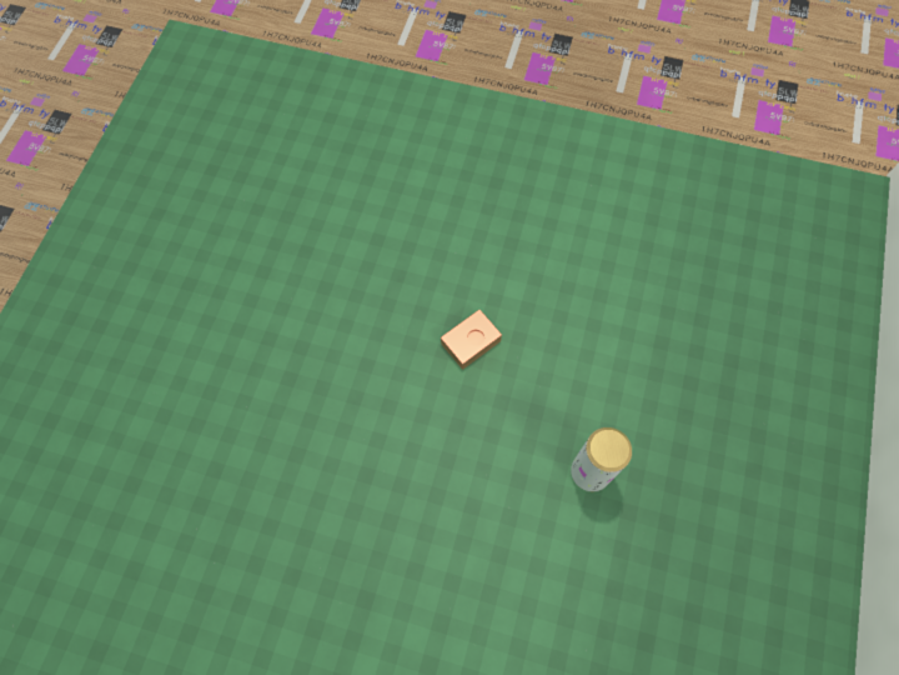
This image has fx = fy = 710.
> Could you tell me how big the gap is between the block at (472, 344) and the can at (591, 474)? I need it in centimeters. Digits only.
19
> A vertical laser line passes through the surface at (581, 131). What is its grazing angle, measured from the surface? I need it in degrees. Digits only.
90
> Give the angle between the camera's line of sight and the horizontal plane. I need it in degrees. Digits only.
68
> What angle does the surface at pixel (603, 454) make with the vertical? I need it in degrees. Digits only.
90
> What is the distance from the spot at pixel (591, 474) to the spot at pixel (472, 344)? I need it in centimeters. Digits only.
25
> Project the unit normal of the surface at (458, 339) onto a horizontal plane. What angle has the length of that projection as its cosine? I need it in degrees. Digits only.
90
